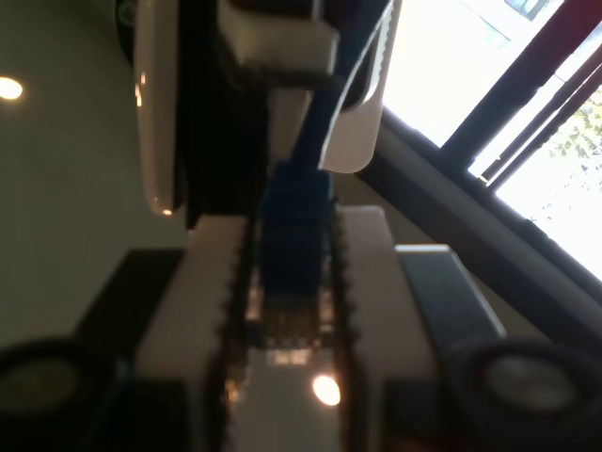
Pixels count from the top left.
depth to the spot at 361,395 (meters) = 0.07
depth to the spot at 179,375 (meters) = 0.07
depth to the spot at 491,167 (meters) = 2.47
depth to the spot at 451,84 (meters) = 2.42
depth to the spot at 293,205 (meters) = 0.12
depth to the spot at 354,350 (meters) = 0.08
